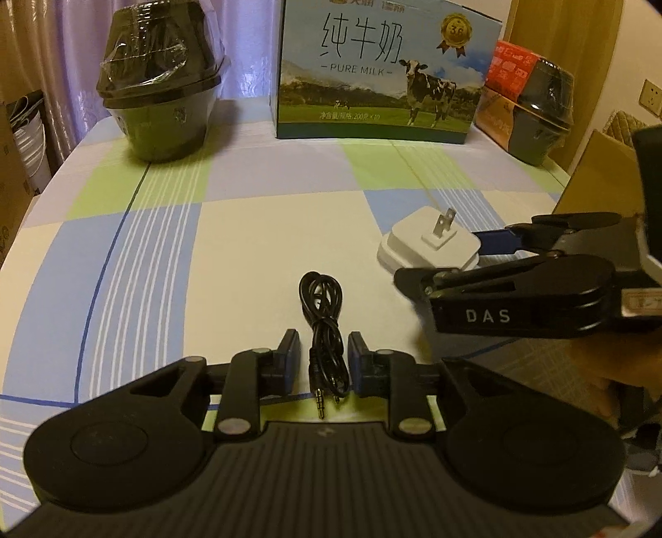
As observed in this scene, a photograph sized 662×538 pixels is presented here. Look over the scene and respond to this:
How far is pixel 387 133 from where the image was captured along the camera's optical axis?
35.8 centimetres

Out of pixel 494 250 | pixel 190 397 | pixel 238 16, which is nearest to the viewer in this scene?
pixel 190 397

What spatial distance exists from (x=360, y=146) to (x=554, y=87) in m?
0.314

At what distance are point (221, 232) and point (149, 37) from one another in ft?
0.614

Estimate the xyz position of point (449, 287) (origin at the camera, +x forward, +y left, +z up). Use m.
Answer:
(0.143, -0.061, -0.012)

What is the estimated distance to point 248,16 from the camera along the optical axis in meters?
0.854

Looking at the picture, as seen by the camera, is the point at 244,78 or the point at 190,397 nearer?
the point at 190,397

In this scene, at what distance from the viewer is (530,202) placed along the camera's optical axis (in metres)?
0.315

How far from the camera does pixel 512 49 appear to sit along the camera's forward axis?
1.073 ft

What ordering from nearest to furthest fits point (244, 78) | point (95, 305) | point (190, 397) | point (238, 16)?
point (190, 397)
point (95, 305)
point (238, 16)
point (244, 78)

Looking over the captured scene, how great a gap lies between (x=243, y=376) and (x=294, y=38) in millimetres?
302

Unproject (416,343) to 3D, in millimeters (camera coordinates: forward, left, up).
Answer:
(178, -55, -48)

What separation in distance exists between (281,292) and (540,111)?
0.432 meters

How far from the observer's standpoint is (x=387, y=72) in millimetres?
294

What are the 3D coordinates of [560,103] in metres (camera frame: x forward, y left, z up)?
(0.306, -0.343, 0.234)

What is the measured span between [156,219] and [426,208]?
21.4 cm

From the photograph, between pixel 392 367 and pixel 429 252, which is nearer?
pixel 392 367

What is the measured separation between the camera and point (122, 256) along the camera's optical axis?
0.639ft

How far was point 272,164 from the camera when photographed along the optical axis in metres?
0.295

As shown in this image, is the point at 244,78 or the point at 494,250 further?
the point at 244,78

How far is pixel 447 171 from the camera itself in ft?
1.080

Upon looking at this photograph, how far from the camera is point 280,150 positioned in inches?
12.40

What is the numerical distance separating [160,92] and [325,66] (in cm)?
16.8
